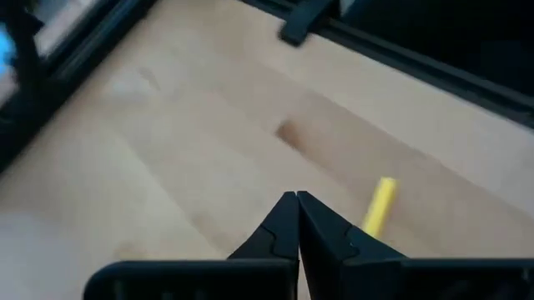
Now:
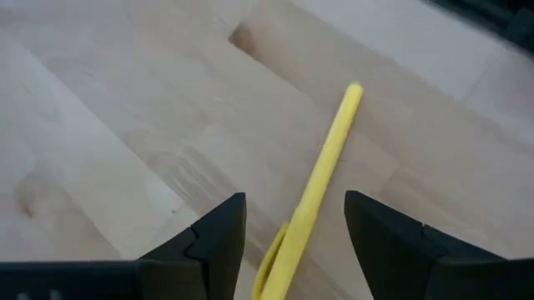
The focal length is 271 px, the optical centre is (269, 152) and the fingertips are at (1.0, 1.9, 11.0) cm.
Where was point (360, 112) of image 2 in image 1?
[394, 204]
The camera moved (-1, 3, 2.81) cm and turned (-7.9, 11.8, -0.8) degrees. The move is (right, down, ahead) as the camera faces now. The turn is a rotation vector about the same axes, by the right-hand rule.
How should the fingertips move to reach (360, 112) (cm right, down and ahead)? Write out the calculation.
Match in image 1: (394, 204)
Lens distortion: small
With the camera's turn undone = (394, 204) rotated by (7.9, -11.8, 0.8) degrees = (329, 165)
Disparity in y = 165 - 112 = 53 px
Pixels from centre = 165 - 152 = 13 px
Depth = (focal length * move down - pixels from centre * move ahead) / disparity = (271 * 3 - 13 * 2.81) / 53 = (813 - 36.53) / 53 = 776.47 / 53 = 14.7 cm
Right of the camera = (x - centre x) * depth / focal length = (360 - 269) * 14.7 / 271 = 4.9 cm
Down from the camera = (y - centre y) * depth / focal length = (112 - 152) * 14.7 / 271 = -2.2 cm
From the fingertips = (right, down, depth) - fingertips = (4.9, -2.2, 14.7) - (1.0, 1.9, 11.0) = (3.9, -4.1, 3.7) cm
Between the fingers? no
